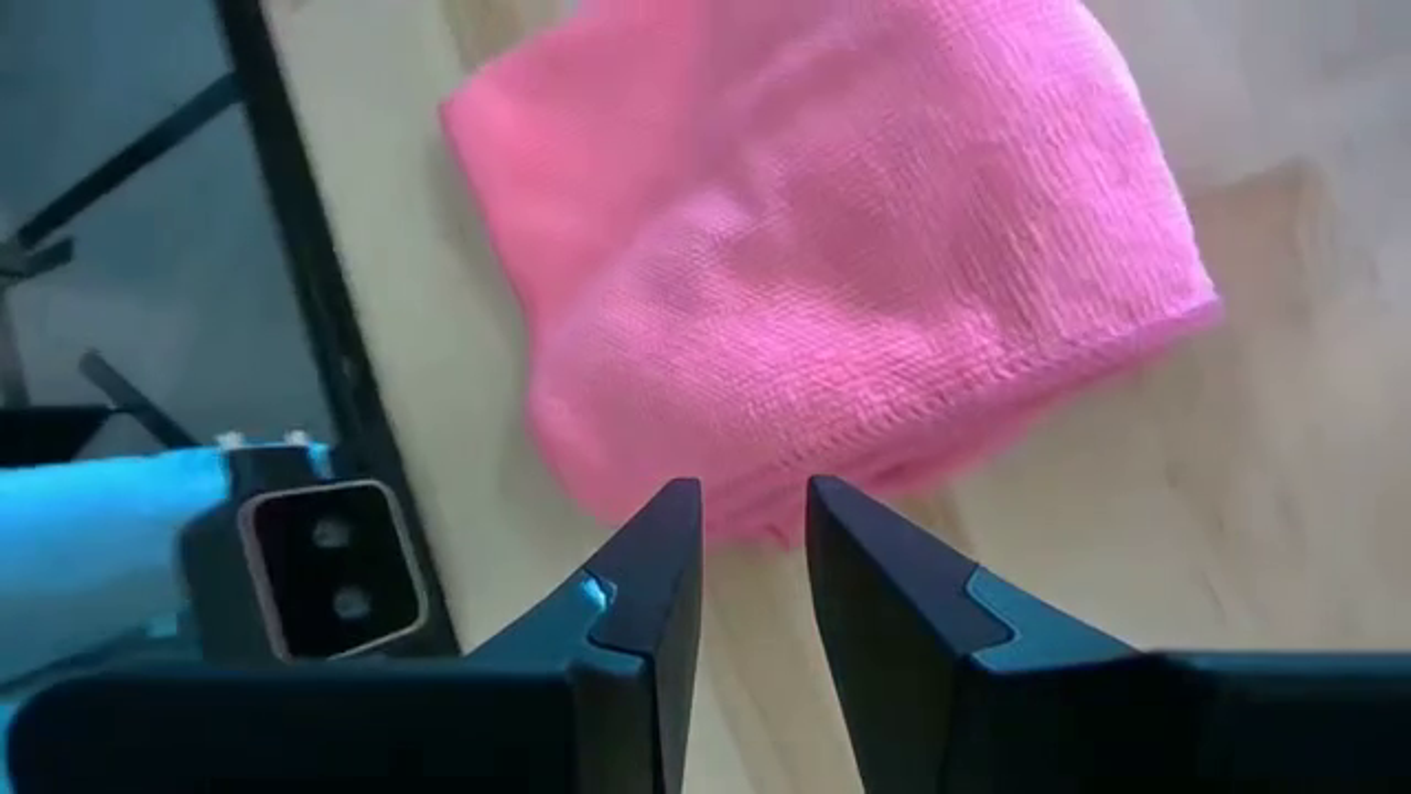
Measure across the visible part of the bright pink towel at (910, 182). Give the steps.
Physical size ≈ 14.2 cm
Edge pixels: (531, 334), (1137, 92)
Size in pixels = √((1137 − 531)² + (334 − 92)²) = 653 px
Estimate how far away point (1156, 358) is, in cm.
15.2
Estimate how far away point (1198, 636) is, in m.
0.15
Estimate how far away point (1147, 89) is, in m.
0.15
